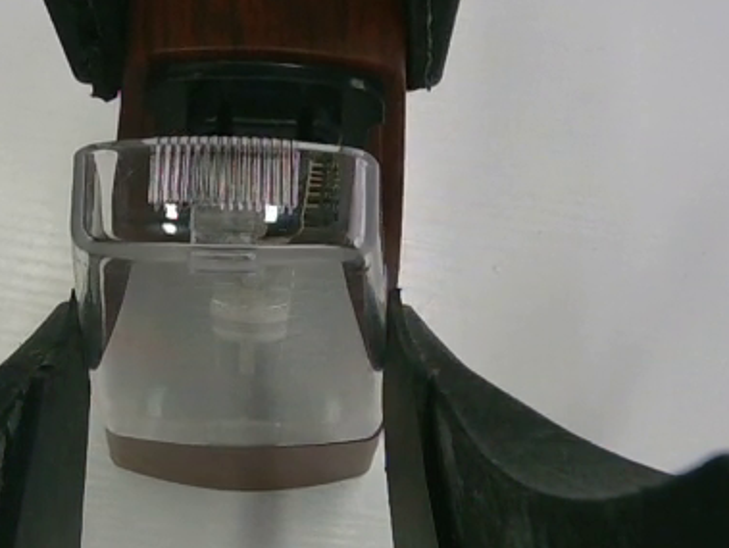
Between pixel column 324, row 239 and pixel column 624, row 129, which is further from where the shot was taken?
Pixel column 624, row 129
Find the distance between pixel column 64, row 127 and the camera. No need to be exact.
Approx. 12 inches
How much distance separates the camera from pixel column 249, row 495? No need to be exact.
Approx. 11 inches
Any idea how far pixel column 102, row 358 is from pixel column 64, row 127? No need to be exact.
Approx. 8 inches
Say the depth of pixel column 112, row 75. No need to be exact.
Approx. 4 inches
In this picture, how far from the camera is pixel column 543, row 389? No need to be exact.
Approx. 12 inches
